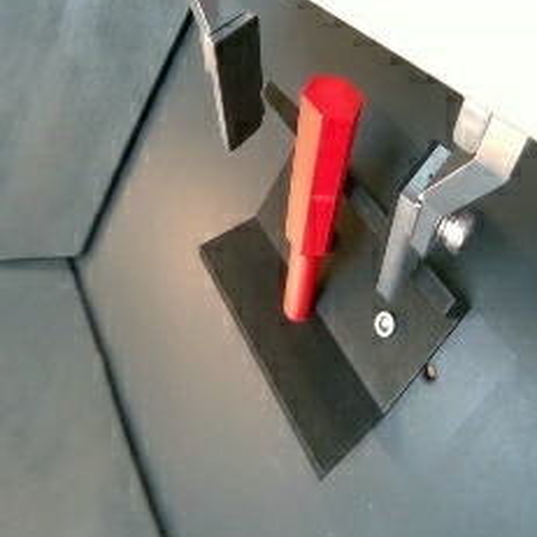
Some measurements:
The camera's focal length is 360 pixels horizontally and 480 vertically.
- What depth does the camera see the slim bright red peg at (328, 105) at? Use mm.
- 126 mm
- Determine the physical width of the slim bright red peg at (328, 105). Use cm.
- 2.0 cm
